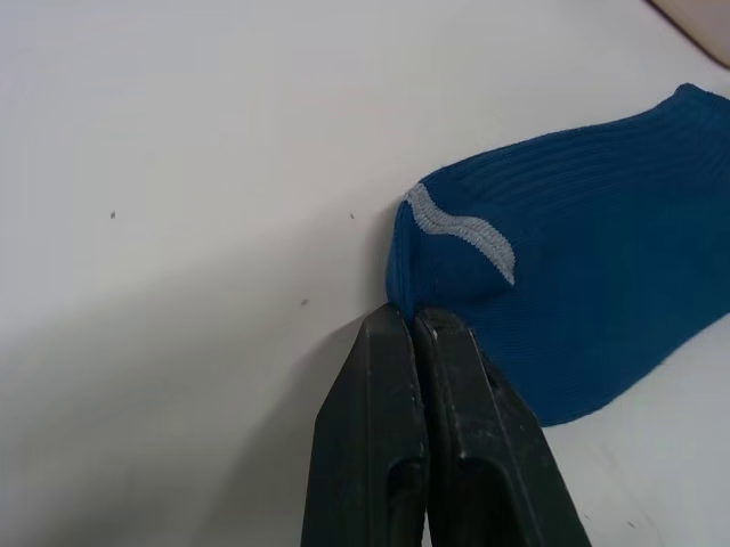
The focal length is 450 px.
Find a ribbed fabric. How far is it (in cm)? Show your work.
Location: (611, 211)
Opposite edges: (538, 138), (624, 389)
Apparent span = sqrt((624 - 538)**2 + (389 - 138)**2) = 265 px
Real span ~ 7.6 cm
Depth = focal length * real span / apparent span = 450 * 7.6 / 265 = 12.9 cm
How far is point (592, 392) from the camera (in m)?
0.110
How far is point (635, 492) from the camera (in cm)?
10.9
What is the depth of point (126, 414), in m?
0.081
